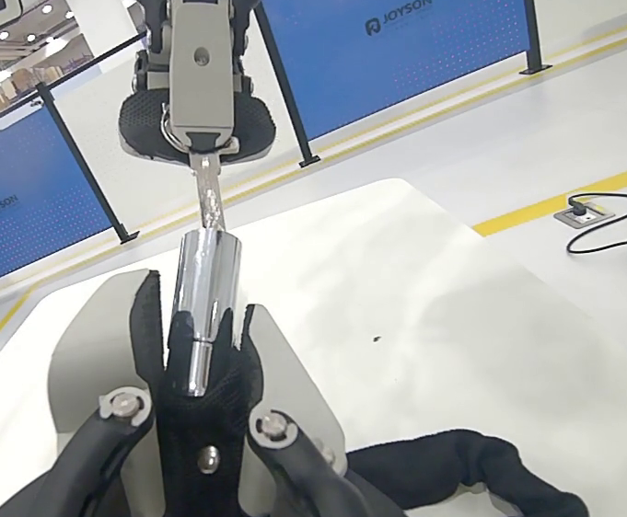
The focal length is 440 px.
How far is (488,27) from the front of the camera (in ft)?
9.877

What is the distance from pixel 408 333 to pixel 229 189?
3.017 metres

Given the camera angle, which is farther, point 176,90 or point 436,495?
point 436,495

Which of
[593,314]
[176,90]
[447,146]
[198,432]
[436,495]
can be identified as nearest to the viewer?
[198,432]

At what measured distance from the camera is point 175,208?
317.3 centimetres

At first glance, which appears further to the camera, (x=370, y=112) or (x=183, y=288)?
(x=370, y=112)

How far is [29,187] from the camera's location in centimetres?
286.5

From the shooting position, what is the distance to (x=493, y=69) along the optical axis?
318.0 centimetres

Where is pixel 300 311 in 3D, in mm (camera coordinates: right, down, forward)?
(-12, 50, 427)

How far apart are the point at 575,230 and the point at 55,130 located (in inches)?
113.59

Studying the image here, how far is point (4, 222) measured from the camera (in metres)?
2.923

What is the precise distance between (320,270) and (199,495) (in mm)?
397

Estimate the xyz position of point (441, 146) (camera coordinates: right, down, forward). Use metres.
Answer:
(0.651, -0.575, 2.598)

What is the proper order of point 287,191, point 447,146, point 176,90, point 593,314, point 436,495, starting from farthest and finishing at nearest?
point 287,191, point 447,146, point 593,314, point 436,495, point 176,90

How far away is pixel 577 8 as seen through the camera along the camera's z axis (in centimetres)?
316.2

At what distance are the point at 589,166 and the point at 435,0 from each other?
1.550 m

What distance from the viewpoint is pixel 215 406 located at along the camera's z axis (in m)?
0.102

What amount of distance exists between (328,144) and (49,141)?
1.918m

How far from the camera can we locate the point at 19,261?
3.062 m

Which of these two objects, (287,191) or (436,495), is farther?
(287,191)

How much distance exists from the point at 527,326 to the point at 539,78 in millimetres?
3122

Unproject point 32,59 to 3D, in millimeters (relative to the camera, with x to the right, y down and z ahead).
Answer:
(-2823, -2097, 4200)

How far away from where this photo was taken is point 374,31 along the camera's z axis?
9.505ft
